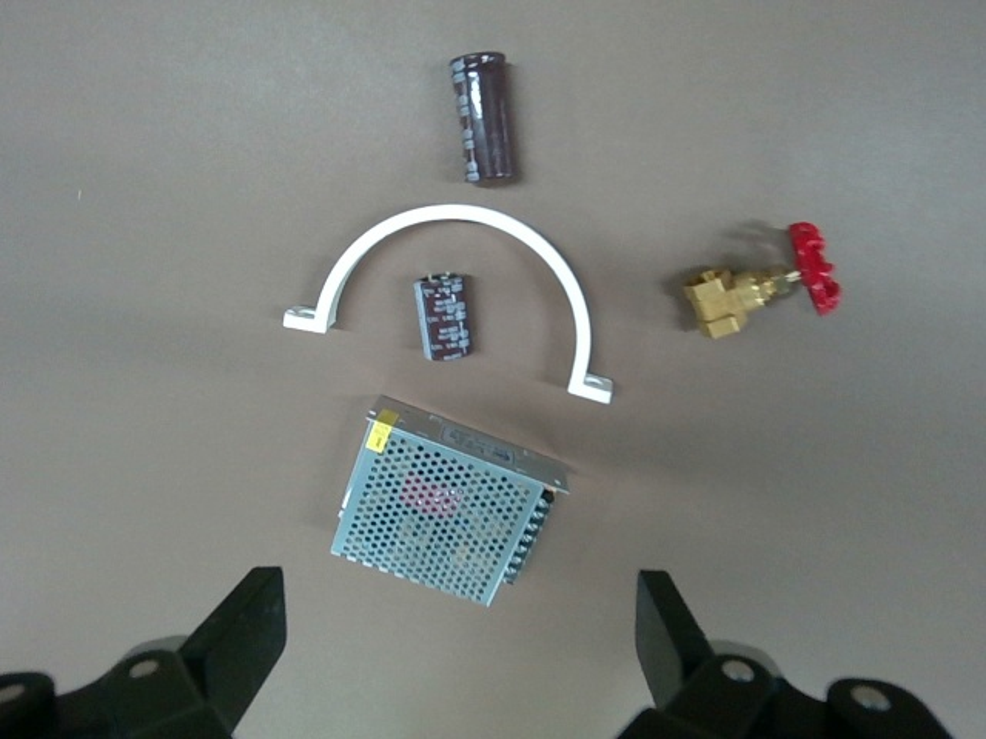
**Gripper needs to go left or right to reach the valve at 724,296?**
Right

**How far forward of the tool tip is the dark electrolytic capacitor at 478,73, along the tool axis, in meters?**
0.155 meters

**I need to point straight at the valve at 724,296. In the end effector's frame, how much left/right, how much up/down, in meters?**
Right by 0.137 meters, then up by 0.092 meters

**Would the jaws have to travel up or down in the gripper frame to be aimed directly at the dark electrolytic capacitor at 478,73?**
Up

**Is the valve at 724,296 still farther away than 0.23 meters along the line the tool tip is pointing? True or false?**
False

